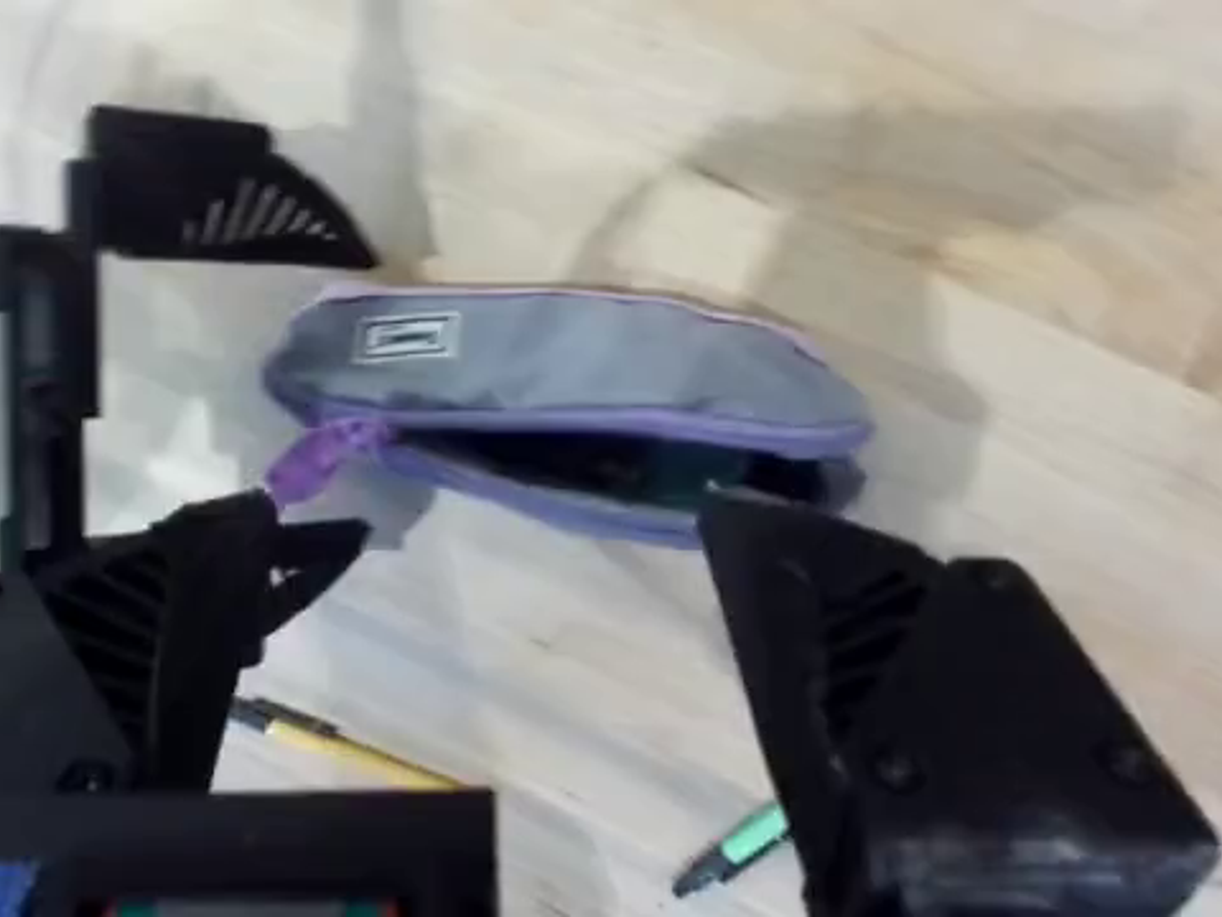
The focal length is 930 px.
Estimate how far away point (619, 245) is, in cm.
37.2
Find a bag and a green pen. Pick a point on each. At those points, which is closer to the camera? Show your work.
Bag: at (589, 406), depth ≈ 29.1 cm
Green pen: at (759, 831), depth ≈ 41.1 cm
Compare the depths: 29.1 < 41.1
Answer: bag
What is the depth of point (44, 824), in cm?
9.9
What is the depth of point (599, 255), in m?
0.375
